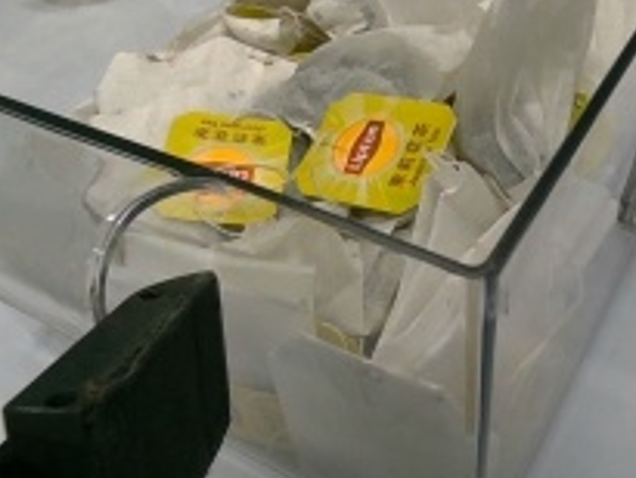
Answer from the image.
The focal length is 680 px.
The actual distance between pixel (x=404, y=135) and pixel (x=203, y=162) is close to 4.7 cm.
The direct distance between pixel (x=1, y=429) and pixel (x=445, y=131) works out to 13.4 cm.
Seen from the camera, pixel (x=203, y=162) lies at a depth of 16.0 cm.
